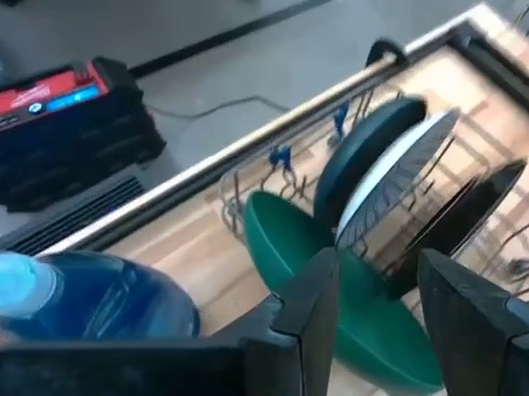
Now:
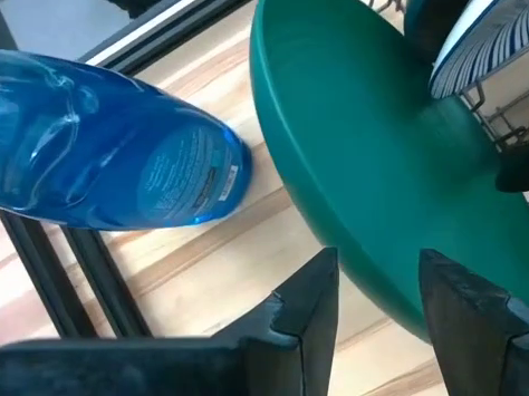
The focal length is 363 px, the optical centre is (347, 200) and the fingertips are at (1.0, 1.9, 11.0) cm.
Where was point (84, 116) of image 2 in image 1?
[130, 287]
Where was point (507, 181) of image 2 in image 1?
[393, 293]
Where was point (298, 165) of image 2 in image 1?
[287, 273]
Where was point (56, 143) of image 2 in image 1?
[113, 308]
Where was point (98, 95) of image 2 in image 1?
[136, 272]
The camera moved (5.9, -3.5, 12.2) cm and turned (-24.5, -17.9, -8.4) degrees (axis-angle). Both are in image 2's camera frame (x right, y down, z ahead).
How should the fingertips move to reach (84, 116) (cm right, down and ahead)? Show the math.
In image 1: (130, 287)
Lens distortion: small
Corrected for the turn = (130, 287) rotated by (24.5, 17.9, 8.4) degrees = (265, 106)
Shift in x = 265 − 84 = 181 px
Pixels from centre = 265 − 347 = -82 px
Depth = (focal length × move right − pixels from centre × move ahead) ÷ shift = (363 × 5.9 − (-82) × 12.2) ÷ 181 = (2141.7 − (-1000.4)) ÷ 181 = 3142.1 ÷ 181 = 17.4 cm
Right of the camera ≈ -12.8 cm
Down from the camera ≈ -4.0 cm
From the fingertips = (right, down, depth) − fingertips = (-12.8, -4.0, 17.4) − (1.0, 1.9, 11.0) = (-13.8, -5.9, 6.4) cm
Between the fingers? no
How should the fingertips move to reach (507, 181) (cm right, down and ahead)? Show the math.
In image 1: (393, 293)
Lens distortion: small
Corrected for the turn = (393, 293) rotated by (24.5, 17.9, 8.4) degrees = (512, 151)
Shift in y = 151 − 181 = -30 px
Pixels from centre = 151 − 200 = -49 px
Depth = (focal length × move down − pixels from centre × move ahead) ÷ shift = (363 × (-3.5) − (-49) × 12.2) ÷ (-30) = (-1270.5 − (-597.8)) ÷ (-30) = -672.7 ÷ (-30) = 22.4 cm
Right of the camera = (x − centre x) × depth ÷ focal length = (507 − 347) × 22.4 ÷ 363 = 9.9 cm
Down from the camera = (y − centre y) × depth ÷ focal length = (181 − 200) × 22.4 ÷ 363 = -1.2 cm
From the fingertips = (right, down, depth) − fingertips = (9.9, -1.2, 22.4) − (1.0, 1.9, 11.0) = (8.9, -3.1, 11.4) cm
Between the fingers? no
